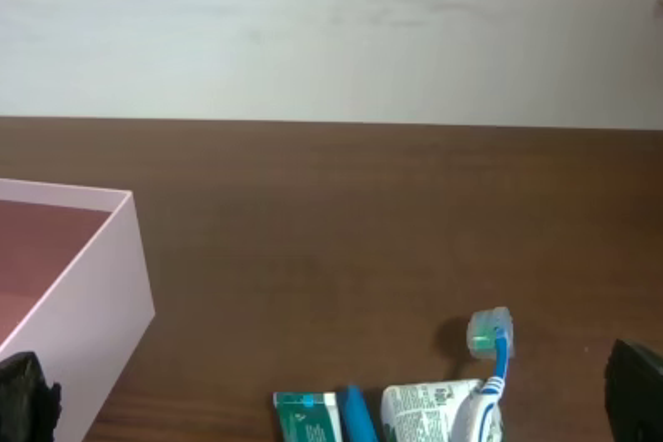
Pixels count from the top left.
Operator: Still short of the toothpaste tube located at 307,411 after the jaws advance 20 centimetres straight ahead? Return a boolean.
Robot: False
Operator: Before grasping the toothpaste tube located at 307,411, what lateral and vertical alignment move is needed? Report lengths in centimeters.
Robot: right: 0.0, down: 14.9
